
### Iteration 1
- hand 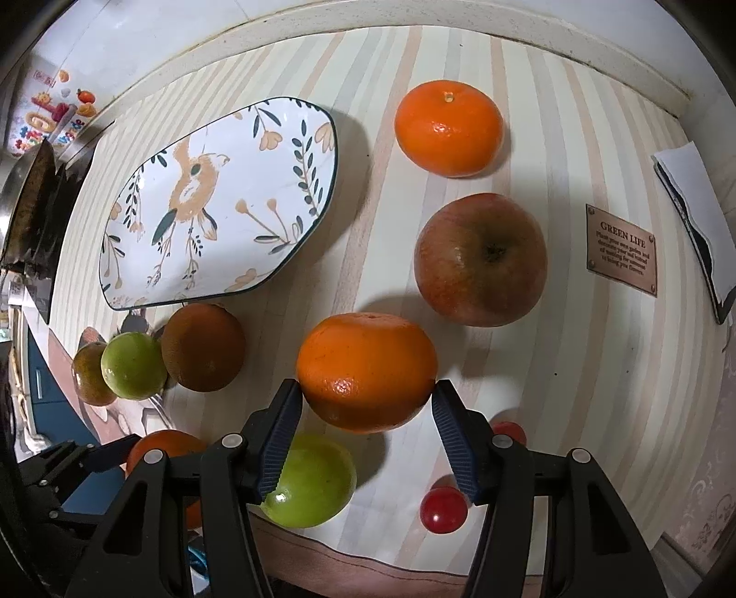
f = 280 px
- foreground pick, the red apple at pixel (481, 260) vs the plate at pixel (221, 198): The red apple.

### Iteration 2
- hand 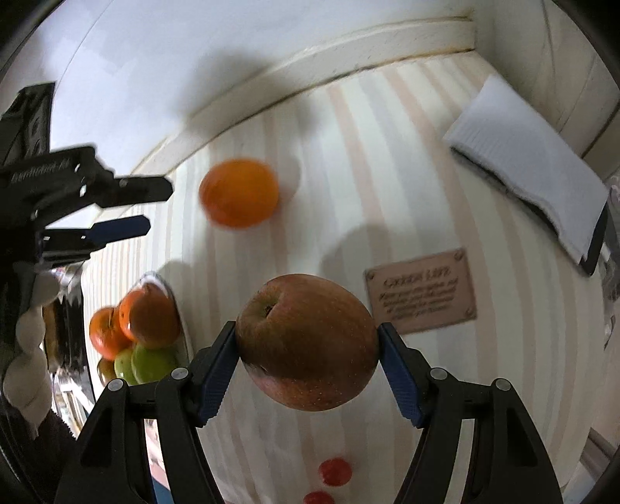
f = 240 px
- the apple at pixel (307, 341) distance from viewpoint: 86 mm.
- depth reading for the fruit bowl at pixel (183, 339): 209 mm.
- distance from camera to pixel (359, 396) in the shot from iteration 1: 98 mm.
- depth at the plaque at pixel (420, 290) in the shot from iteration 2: 146 mm.
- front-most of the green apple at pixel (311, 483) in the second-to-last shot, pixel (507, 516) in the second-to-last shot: Pixel (507, 516) in the second-to-last shot.
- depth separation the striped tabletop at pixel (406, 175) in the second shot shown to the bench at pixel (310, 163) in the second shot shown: 36 mm.
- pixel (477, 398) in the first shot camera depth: 146 mm.
